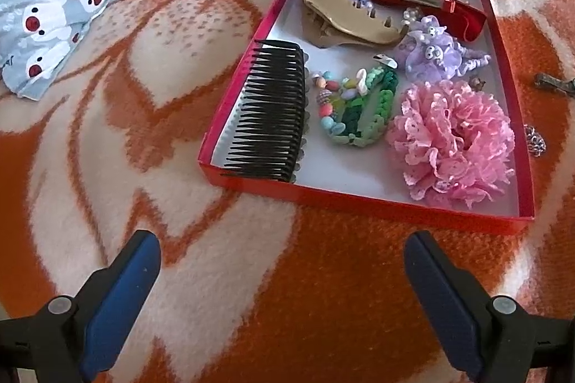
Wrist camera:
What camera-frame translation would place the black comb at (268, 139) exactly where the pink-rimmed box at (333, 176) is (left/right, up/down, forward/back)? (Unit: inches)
right: 1.7, down: 1.0, back: 0.2
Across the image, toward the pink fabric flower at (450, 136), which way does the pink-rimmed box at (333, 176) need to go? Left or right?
right
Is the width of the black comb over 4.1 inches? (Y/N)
N.
